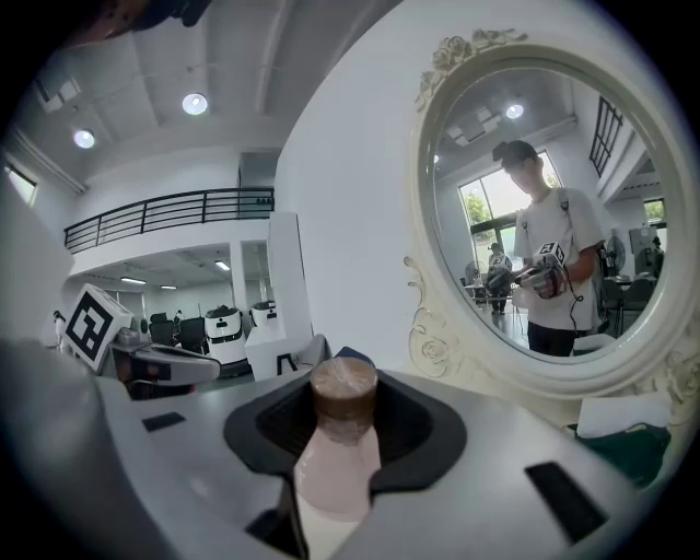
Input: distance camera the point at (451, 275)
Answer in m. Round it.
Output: 0.31
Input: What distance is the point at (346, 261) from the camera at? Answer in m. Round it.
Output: 0.69
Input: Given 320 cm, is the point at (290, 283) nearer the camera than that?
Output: Yes
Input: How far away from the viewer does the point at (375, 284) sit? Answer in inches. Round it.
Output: 21
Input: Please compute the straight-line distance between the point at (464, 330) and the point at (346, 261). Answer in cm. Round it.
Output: 52
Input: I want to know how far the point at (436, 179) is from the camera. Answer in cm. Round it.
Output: 31
